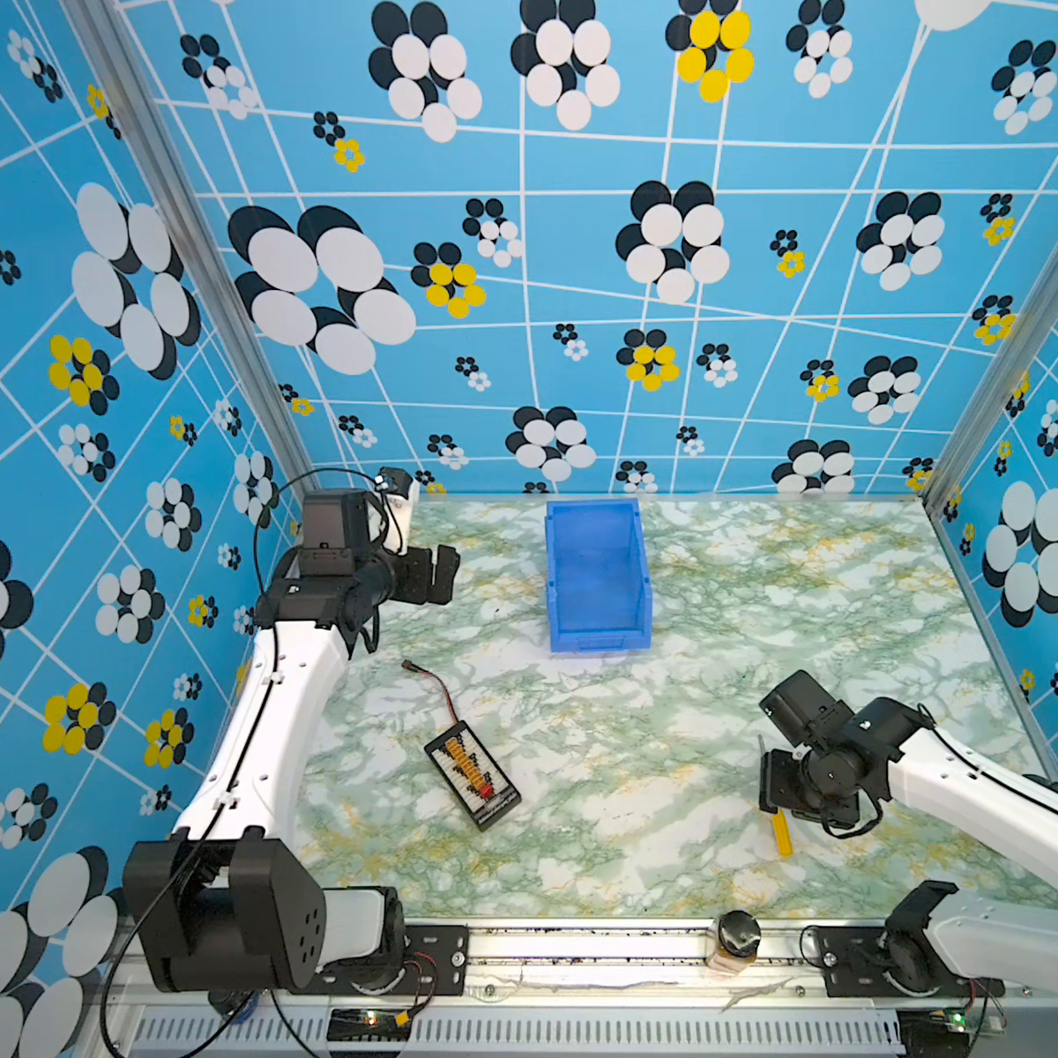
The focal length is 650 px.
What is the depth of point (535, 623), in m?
1.052
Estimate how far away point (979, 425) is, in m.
1.097
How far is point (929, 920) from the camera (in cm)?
63.7
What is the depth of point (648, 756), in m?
0.911
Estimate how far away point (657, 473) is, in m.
1.233
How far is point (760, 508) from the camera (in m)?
1.210
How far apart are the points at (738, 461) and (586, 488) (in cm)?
29.0
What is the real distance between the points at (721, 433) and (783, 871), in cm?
71.1
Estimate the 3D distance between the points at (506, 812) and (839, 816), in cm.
41.3
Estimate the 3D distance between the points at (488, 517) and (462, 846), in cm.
57.5
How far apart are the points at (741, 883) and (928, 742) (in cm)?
35.9
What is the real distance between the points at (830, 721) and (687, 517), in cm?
59.8
